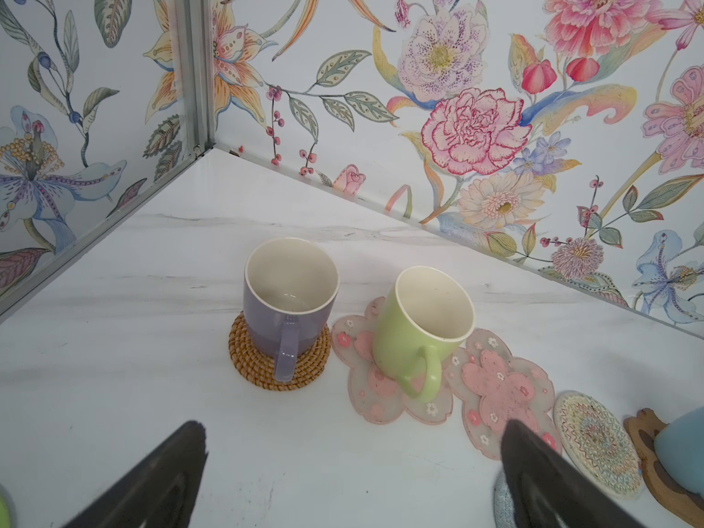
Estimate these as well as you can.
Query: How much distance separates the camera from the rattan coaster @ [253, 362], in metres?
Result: 0.306
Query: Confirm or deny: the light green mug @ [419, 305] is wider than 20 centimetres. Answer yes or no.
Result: No
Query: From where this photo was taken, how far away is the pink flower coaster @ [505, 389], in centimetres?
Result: 37.7
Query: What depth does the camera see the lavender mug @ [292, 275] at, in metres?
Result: 0.336
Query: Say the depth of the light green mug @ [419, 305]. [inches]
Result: 13.5
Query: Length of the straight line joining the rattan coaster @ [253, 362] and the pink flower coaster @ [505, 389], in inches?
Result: 11.8
